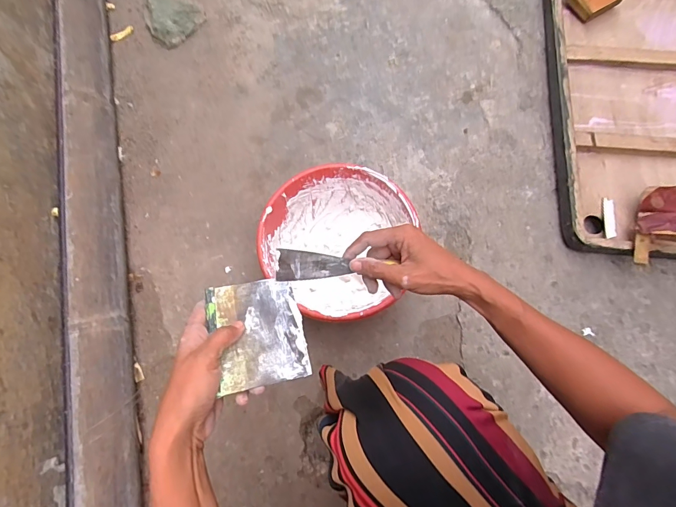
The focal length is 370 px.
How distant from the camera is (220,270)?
684 mm

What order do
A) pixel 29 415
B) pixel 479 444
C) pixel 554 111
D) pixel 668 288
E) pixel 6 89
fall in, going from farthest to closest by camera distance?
1. pixel 554 111
2. pixel 668 288
3. pixel 6 89
4. pixel 29 415
5. pixel 479 444

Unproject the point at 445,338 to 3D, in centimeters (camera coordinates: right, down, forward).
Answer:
(18.8, 14.9, 65.5)

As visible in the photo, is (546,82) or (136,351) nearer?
(136,351)

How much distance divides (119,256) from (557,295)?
772mm

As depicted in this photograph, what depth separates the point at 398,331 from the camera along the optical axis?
654 millimetres

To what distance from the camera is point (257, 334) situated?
1.203 feet

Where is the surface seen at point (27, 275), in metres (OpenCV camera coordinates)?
(-0.457, 0.032, 0.553)

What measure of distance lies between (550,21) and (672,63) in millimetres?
258

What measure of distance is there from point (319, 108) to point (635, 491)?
29.06 inches

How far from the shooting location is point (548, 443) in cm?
60.9

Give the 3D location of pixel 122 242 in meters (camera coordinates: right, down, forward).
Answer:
(-0.382, -0.019, 0.667)

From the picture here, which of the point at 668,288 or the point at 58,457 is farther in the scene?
the point at 668,288

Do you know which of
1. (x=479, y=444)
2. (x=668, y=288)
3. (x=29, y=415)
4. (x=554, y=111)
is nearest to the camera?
(x=479, y=444)

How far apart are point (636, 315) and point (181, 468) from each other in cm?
74.9

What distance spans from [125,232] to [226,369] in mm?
486

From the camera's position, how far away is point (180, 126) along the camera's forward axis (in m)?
0.767

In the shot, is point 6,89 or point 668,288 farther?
point 668,288

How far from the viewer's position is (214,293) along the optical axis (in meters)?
0.395

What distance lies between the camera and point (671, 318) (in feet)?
2.184

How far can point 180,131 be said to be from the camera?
764 mm

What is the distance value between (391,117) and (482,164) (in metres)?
0.208

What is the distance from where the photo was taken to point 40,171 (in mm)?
636
